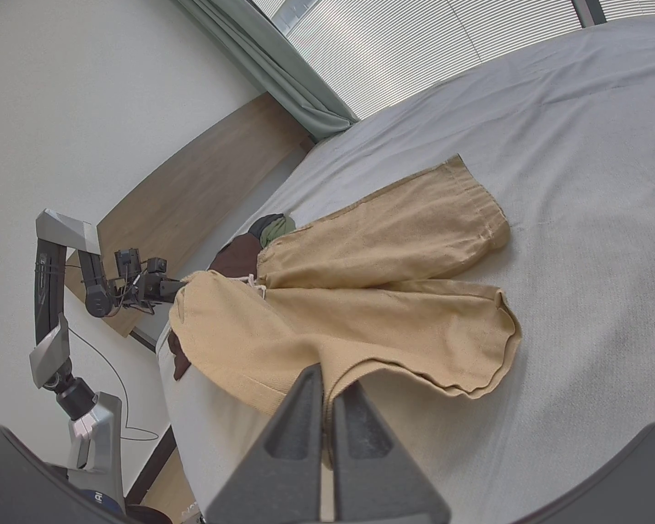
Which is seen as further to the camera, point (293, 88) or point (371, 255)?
point (293, 88)

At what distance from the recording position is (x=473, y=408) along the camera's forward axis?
0.464 ft

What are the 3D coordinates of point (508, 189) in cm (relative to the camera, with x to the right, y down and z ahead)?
(22.4, -8.5, 24.1)

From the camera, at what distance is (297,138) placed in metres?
1.36

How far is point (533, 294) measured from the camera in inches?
6.23

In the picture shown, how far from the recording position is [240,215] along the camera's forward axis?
1140mm

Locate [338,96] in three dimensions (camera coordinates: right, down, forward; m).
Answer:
(0.061, -0.920, 1.142)

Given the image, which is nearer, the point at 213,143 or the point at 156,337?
the point at 156,337

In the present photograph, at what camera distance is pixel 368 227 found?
36.8cm

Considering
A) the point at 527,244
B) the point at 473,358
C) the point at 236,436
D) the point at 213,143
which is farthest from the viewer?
the point at 213,143

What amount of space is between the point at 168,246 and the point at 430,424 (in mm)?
1093

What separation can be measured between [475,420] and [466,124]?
0.53 m

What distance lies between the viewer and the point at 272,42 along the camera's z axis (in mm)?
940

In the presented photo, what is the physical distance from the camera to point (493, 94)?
1.397ft

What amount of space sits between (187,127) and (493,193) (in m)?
1.32

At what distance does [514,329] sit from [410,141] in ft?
1.74

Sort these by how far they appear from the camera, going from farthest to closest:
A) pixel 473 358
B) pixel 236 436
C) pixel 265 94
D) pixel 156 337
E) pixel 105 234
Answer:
1. pixel 265 94
2. pixel 156 337
3. pixel 105 234
4. pixel 236 436
5. pixel 473 358

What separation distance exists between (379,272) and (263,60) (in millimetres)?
1401

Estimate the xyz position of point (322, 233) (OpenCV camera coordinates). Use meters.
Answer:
(-0.009, -0.055, 0.459)

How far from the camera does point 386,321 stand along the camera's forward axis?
0.753 feet

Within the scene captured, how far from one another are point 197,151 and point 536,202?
1272 millimetres

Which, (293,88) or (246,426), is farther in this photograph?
(293,88)

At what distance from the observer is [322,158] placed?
1.02 meters
